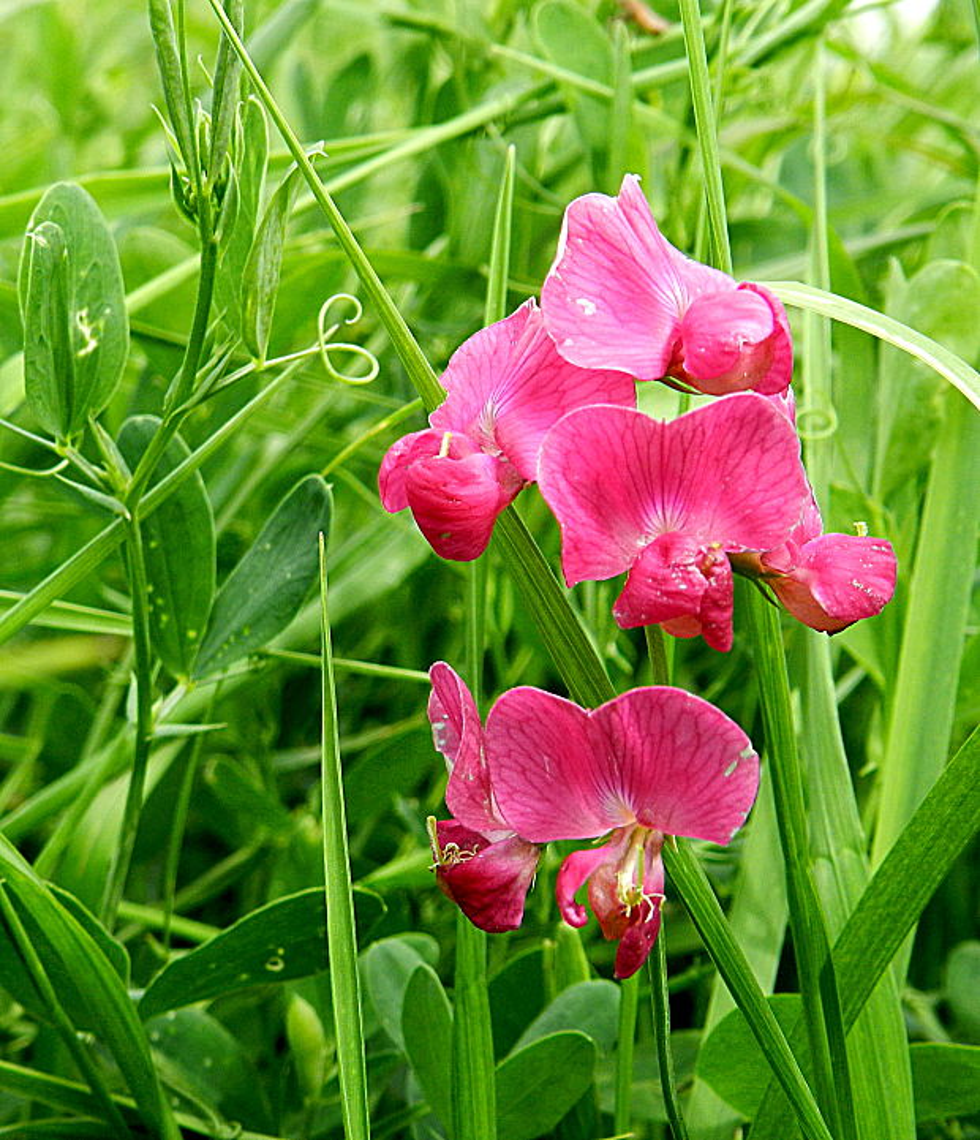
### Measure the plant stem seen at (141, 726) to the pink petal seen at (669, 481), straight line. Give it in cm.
6.0 cm.

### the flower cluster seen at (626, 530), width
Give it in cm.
3.7 cm.

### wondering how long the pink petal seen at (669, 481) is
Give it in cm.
1.8 cm.

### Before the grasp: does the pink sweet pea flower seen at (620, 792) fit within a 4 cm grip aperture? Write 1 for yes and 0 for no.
1

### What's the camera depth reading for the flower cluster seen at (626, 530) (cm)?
13.8 cm.

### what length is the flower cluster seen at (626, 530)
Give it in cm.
5.7 cm.

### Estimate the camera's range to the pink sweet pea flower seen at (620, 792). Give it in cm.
14.0 cm.

